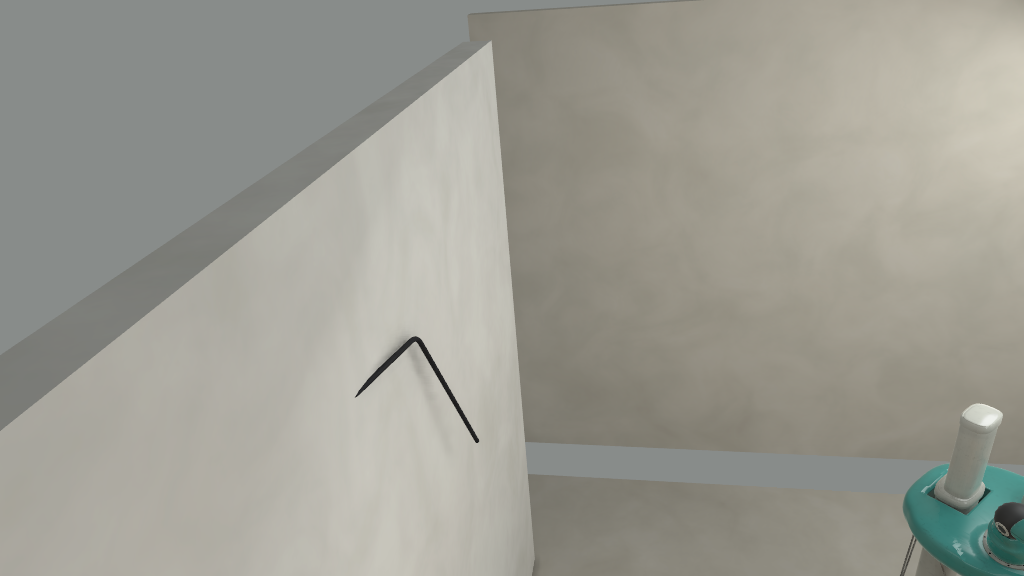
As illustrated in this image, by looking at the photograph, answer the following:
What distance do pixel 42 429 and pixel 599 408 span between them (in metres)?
3.660

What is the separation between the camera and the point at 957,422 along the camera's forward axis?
12.356 ft

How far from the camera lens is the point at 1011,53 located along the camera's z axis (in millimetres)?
2940

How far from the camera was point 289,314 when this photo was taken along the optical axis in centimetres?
102.5

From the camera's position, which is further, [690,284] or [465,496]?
[690,284]

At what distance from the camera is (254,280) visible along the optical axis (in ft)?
3.055

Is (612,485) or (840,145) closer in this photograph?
(840,145)

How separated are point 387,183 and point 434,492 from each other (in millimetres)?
801

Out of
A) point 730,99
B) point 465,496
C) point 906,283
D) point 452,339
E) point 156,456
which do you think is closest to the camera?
point 156,456

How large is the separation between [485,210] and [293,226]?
1.321 meters

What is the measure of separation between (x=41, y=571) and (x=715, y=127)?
10.321 ft

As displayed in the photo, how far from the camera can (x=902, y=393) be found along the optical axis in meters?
3.740

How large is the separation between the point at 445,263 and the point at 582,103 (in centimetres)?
174.9

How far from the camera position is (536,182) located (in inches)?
139.08

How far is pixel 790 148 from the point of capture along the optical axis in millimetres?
3259

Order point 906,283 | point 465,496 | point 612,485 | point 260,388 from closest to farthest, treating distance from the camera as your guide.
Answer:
point 260,388, point 465,496, point 906,283, point 612,485

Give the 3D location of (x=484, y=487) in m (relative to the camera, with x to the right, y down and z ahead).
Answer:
(-0.091, 0.661, 2.339)

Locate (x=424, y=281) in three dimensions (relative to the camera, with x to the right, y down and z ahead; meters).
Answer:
(-0.207, -0.015, 1.669)

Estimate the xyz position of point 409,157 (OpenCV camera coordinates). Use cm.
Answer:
(-22.6, -28.7, 155.4)

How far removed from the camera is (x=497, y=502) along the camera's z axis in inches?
100.71

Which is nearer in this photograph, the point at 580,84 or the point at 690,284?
the point at 580,84

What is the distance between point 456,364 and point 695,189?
6.283ft

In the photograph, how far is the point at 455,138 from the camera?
6.366 feet
